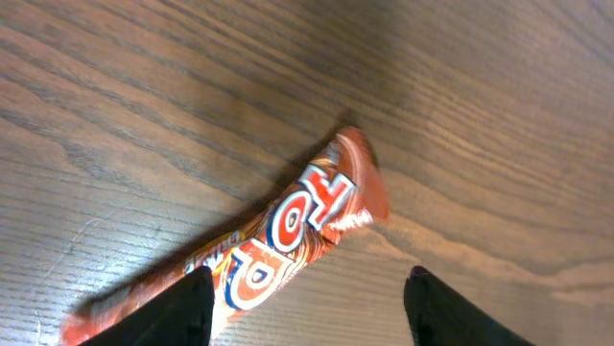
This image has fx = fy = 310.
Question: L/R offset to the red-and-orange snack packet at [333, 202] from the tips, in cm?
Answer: right by 1.4

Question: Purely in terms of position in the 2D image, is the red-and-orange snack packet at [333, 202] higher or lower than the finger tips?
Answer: higher

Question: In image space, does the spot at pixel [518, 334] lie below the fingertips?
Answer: yes

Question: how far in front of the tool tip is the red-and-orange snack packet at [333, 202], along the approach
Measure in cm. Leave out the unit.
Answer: 7.2

